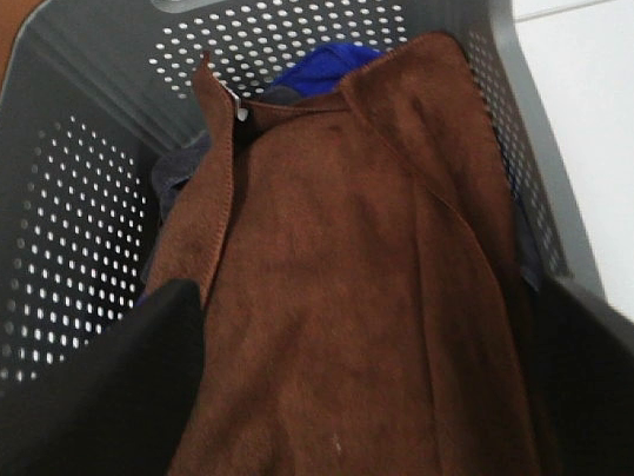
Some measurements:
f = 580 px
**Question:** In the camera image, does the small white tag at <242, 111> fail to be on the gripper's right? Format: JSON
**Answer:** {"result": "yes"}

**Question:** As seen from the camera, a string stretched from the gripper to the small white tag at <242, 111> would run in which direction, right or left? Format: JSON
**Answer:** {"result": "left"}

